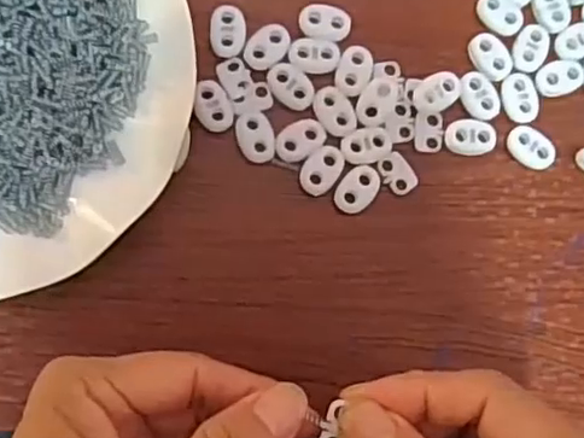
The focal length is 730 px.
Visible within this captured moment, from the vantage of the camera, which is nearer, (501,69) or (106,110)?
(106,110)

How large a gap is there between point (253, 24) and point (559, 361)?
0.199 m

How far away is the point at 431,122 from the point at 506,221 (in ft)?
0.182

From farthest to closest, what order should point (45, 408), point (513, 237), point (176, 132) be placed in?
point (513, 237) → point (176, 132) → point (45, 408)

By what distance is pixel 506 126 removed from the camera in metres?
0.328

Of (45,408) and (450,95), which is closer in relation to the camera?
(45,408)

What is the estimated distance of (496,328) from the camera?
314mm

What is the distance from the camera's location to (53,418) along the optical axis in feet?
0.695

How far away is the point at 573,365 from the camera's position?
0.317 meters

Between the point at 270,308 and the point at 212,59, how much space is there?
110mm

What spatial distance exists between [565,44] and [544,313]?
0.123m

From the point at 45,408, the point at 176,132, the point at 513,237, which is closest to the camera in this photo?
the point at 45,408

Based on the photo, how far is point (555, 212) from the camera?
328 millimetres

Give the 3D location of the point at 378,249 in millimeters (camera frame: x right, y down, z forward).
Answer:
(37, 13, 315)

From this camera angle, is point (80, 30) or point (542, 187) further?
point (542, 187)

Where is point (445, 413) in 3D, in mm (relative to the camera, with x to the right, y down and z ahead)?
(48, 60, 222)

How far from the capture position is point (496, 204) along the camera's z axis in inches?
12.82

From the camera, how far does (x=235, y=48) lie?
32.0 centimetres

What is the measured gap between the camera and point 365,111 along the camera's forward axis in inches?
12.66

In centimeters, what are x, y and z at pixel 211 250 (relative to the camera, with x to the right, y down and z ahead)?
(-3.4, 1.3, 30.8)

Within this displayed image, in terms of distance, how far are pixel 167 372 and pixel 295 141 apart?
0.415 feet

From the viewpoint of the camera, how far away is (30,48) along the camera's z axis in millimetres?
297
